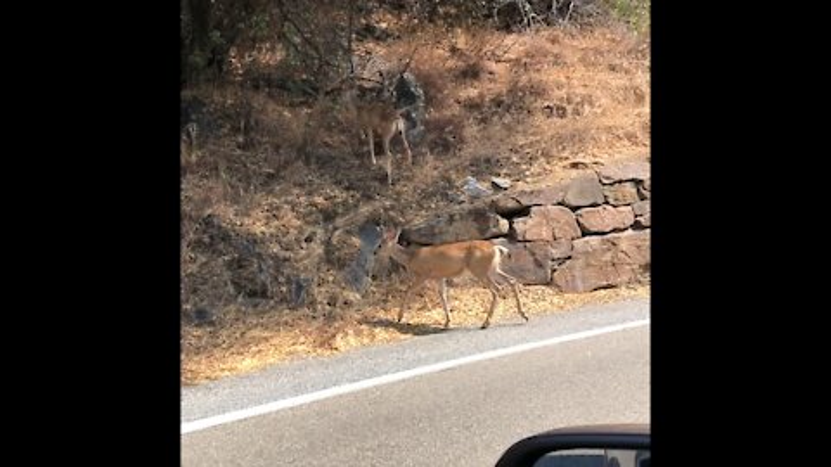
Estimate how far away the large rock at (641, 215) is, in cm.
1179.7
